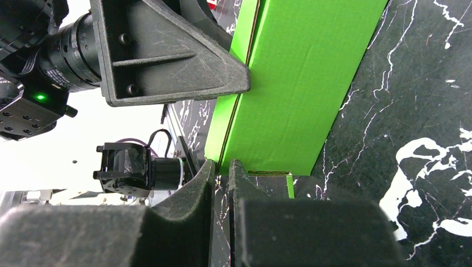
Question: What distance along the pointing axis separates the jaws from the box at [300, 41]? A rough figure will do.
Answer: Roughly 4 centimeters.

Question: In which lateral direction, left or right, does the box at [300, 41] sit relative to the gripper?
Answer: Right, as far as I can tell.

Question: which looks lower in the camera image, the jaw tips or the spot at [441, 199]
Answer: The spot at [441, 199] is lower in the camera image.

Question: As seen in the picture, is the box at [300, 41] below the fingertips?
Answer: No.

